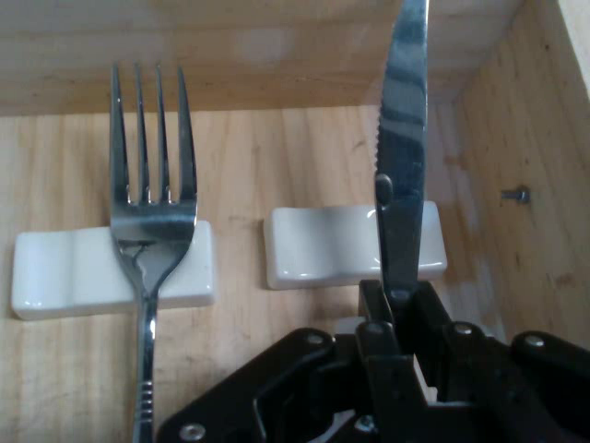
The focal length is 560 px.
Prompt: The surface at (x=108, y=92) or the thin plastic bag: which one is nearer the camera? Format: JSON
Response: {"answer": null}

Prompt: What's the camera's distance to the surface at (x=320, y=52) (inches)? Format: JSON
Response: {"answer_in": 9.2}

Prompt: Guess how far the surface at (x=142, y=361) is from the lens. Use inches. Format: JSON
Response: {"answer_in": 8.5}

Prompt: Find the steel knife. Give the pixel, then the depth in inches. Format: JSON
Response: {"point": [403, 157], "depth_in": 6.5}

